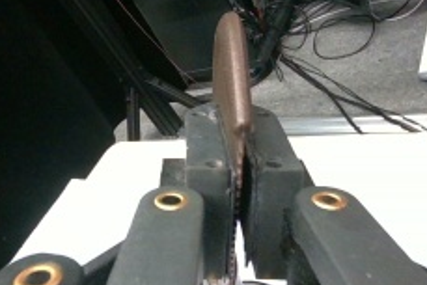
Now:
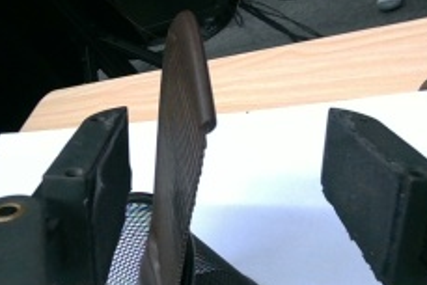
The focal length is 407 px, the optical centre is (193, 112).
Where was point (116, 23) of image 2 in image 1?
[162, 67]
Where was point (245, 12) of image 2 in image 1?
[285, 66]
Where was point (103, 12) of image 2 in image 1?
[151, 56]
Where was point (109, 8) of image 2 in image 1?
[157, 53]
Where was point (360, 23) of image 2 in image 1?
[401, 90]
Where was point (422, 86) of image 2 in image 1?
out of view
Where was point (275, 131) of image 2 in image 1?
hidden
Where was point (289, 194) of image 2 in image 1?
hidden
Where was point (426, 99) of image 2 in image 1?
out of view
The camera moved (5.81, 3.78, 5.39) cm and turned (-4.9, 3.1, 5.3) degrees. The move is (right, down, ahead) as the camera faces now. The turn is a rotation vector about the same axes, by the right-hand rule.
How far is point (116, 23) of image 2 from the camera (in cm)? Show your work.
Match in image 1: (162, 67)
Lens distortion: small
With the camera's turn undone = (162, 67) rotated by (4.9, -3.1, -5.3) degrees = (133, 35)
Shift in x = 133 - 116 = 17 px
Pixels from centre = 133 - 193 = -60 px
Depth = (focal length · move right - pixels from centre · move ahead) / shift = (407 · 5.81 - (-60) · 5.39) / 17 = (2364.67 - (-323.4)) / 17 = 2688.07 / 17 = 158.1 cm
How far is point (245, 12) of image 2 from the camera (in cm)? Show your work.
Match in image 1: (285, 66)
Lens distortion: small
With the camera's turn undone = (285, 66) rotated by (4.9, -3.1, -5.3) degrees = (257, 24)
Shift in x = 257 - 245 = 12 px
Pixels from centre = 257 - 193 = 64 px
Depth = (focal length · move right - pixels from centre · move ahead) / shift = (407 · 5.81 - 64 · 5.39) / 12 = (2364.67 - 344.96) / 12 = 2019.71 / 12 = 168.3 cm
